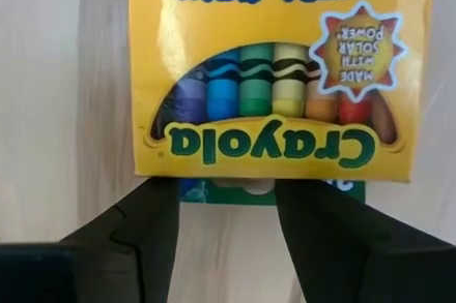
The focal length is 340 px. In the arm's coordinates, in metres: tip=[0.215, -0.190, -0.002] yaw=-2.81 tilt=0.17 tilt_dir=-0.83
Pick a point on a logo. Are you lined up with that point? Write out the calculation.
Logo: pixel (273, 143)
Where the gripper would land: (226, 178)
Error right in the picture ~ 0.011 m
Error up in the picture ~ 0.017 m
Picture right, in the arm's axes = (cos(yaw), sin(yaw)) = (cos(-2.81), sin(-2.81)) = (-0.946, -0.326)
Picture up, in the arm's axes = (-sin(yaw), cos(yaw)) = (0.326, -0.946)
Move = error right * picture right + error up * picture up = 0.011 * (-0.946, -0.326) + 0.017 * (0.326, -0.946) = (-0.005, -0.020) m
Goal = tip + move = (0.215, -0.190) + (-0.005, -0.020) = (0.210, -0.210) m
Distance to move = sqrt((-0.005)**2 + (-0.020)**2) = 0.021 m
Lined up (within 0.02 m)? 0.021 >= 0.02, so no
